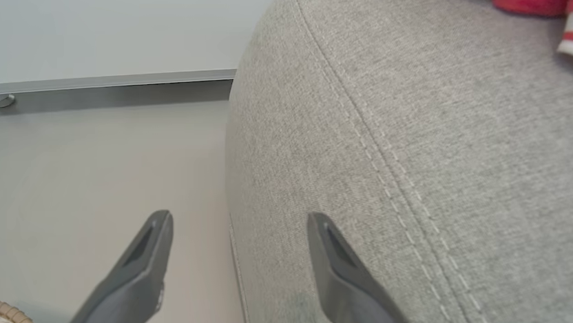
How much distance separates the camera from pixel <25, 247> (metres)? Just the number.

0.401

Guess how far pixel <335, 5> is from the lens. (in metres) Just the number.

0.215

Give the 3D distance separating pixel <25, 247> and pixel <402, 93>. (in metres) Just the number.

0.496

